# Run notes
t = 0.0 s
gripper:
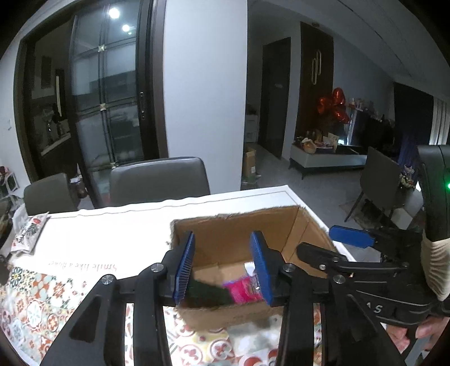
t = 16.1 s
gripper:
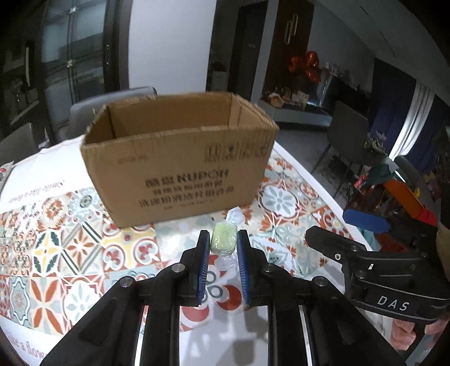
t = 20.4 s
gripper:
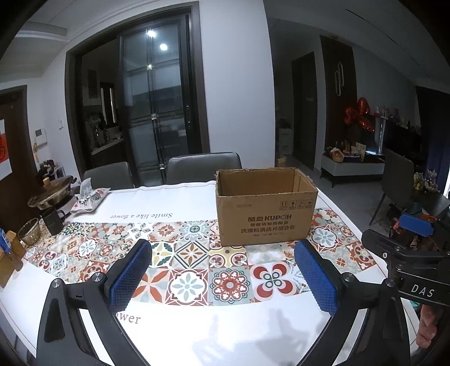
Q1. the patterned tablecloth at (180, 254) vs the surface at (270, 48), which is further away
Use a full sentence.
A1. When the patterned tablecloth at (180, 254) and the surface at (270, 48) are compared by camera distance, the farther is the surface at (270, 48).

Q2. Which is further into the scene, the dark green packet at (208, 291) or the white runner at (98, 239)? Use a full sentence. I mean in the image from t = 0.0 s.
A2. Of the dark green packet at (208, 291) and the white runner at (98, 239), the more remote from the camera is the white runner.

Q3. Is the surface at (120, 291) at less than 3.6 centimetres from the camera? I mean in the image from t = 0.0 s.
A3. no

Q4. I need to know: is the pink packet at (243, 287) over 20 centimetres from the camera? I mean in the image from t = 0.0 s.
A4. yes

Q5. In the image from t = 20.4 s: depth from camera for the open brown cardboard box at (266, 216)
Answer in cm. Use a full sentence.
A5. The open brown cardboard box at (266, 216) lies at roughly 37.8 centimetres from the camera.

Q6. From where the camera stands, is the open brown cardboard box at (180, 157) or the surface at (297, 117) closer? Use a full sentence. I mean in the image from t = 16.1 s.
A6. Comparing how far the open brown cardboard box at (180, 157) and the surface at (297, 117) are from the camera, the nearer is the open brown cardboard box at (180, 157).

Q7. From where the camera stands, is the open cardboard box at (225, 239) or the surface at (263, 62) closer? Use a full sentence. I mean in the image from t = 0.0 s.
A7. Of the open cardboard box at (225, 239) and the surface at (263, 62), the lower depth value goes to the open cardboard box at (225, 239).

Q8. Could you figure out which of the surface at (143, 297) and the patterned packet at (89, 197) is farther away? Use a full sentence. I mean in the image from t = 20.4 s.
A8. Comparing how far the surface at (143, 297) and the patterned packet at (89, 197) are from the camera, the farther is the patterned packet at (89, 197).

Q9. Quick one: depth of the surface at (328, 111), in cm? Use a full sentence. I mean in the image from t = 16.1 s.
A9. The depth of the surface at (328, 111) is 251.0 centimetres.

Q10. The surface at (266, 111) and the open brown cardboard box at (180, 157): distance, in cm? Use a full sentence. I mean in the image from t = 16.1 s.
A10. From the surface at (266, 111) to the open brown cardboard box at (180, 157) it is 232.7 centimetres.

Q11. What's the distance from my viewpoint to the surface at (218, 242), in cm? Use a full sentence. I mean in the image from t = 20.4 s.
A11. The distance between the lens and the surface at (218, 242) is 44.6 centimetres.

